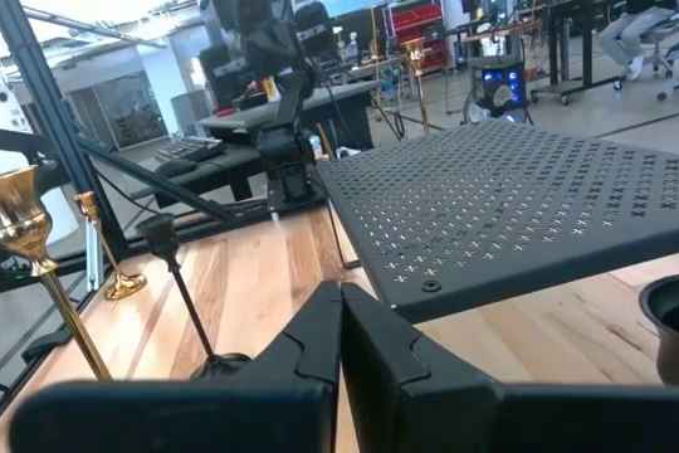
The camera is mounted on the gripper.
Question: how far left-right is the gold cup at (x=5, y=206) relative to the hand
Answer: Left: 13.1cm

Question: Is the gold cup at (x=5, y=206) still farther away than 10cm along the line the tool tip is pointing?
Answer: No

